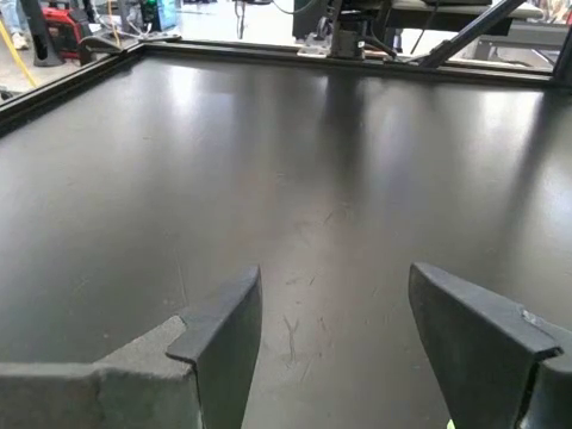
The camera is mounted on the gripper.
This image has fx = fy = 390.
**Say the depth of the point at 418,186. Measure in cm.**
35.9cm or so.

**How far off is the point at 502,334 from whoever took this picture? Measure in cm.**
Its depth is about 6.3cm.

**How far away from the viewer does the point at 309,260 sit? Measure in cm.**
Somewhere near 27.7cm.

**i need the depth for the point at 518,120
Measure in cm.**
Somewhere near 49.1cm.

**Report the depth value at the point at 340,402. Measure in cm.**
Estimated at 19.3cm.

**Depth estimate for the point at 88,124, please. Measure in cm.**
46.2cm.

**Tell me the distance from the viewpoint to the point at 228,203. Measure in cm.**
It's roughly 33.4cm from the lens.

